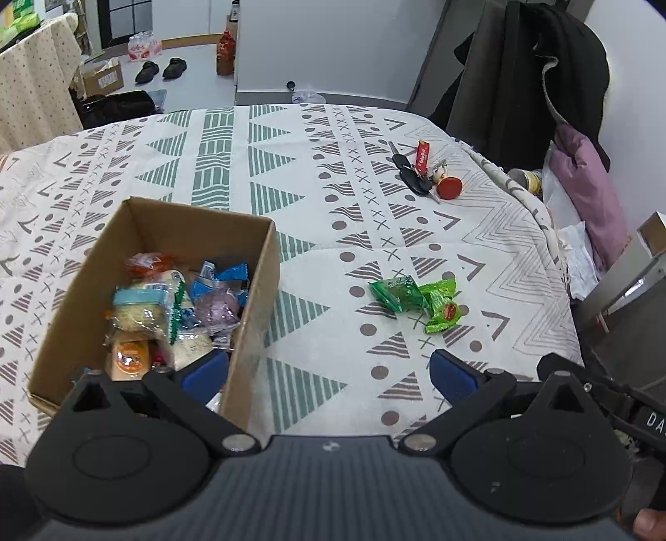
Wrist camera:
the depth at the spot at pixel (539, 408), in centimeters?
6 cm or so.
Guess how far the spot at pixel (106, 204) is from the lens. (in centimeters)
Approximately 36 cm.
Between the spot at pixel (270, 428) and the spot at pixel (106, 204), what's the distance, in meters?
The distance is about 0.38 m.
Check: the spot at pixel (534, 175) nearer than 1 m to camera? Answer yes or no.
Yes
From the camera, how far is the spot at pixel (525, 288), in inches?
Roughly 14 in from the viewpoint.
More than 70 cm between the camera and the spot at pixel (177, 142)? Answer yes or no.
No
